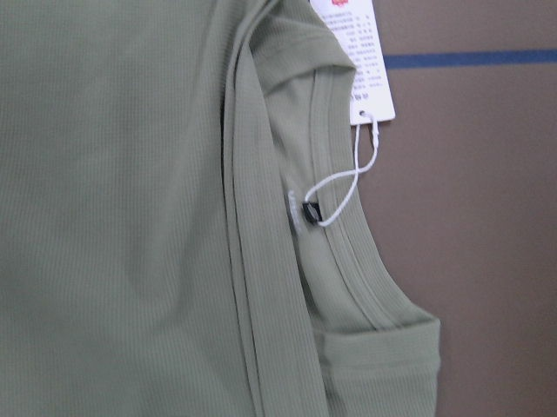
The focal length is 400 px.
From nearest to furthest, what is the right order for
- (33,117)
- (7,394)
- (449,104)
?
(7,394) < (33,117) < (449,104)

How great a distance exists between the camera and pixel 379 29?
269mm

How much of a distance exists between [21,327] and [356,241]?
191mm

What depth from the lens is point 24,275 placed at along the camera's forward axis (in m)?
0.22

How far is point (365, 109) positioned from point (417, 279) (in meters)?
0.11

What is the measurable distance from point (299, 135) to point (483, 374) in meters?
0.18

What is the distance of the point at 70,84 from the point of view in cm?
24.1

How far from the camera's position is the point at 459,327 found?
0.775ft

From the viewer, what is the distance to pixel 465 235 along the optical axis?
0.25 meters

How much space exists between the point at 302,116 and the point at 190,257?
4.28 inches

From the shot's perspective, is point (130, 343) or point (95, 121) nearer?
point (130, 343)

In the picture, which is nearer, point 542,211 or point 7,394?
point 7,394

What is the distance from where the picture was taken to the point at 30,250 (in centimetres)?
22.1

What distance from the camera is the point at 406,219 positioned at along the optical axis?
0.24 m

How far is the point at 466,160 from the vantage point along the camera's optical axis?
25.6 centimetres

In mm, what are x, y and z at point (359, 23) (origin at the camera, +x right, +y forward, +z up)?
(53, 265, 121)

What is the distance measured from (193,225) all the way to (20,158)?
0.350ft

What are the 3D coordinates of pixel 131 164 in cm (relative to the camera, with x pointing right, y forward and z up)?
(-8.7, 23.6, 2.5)

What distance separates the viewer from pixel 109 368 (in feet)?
0.70

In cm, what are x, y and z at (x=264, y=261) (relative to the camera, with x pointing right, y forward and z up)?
(-0.9, 23.1, -3.1)

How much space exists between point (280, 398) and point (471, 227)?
152 mm

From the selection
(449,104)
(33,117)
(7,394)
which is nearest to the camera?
(7,394)

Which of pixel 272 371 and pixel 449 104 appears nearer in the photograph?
pixel 272 371
